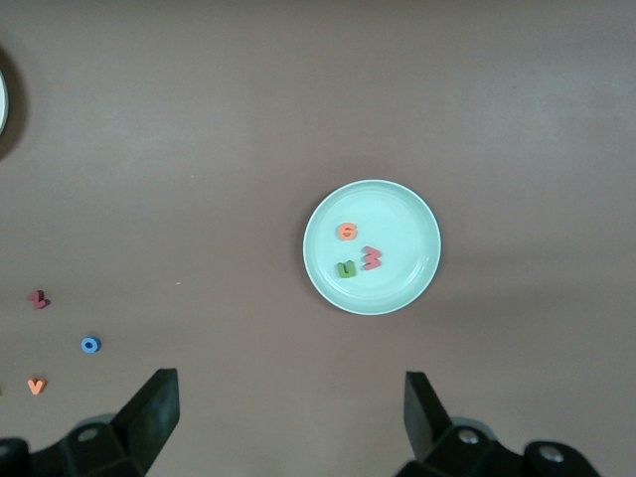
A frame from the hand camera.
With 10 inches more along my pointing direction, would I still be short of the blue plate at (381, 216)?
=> yes
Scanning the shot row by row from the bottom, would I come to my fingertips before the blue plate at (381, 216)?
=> yes
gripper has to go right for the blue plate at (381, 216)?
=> yes
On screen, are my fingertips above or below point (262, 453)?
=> above
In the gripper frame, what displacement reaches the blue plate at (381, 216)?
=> right: 4.1 inches, then up: 1.9 inches, then forward: 16.1 inches
